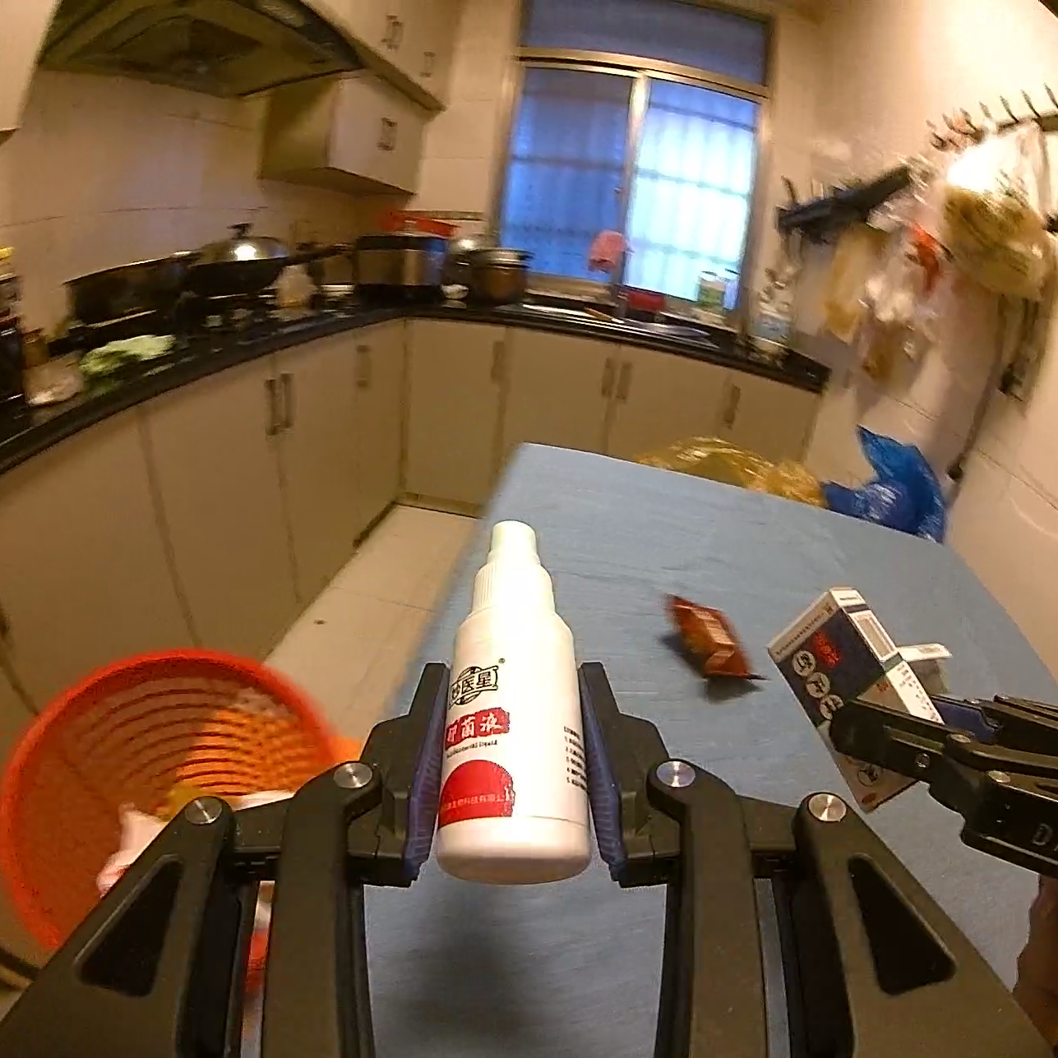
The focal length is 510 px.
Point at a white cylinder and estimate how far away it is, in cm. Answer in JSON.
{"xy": [510, 818], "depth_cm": 7.8}
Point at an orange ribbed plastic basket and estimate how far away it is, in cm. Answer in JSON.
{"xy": [223, 725], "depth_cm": 26.2}
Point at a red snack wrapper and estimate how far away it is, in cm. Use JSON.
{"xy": [707, 632], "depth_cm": 30.6}
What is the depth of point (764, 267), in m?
1.660
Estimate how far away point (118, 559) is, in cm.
62.7
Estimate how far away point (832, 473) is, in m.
1.308
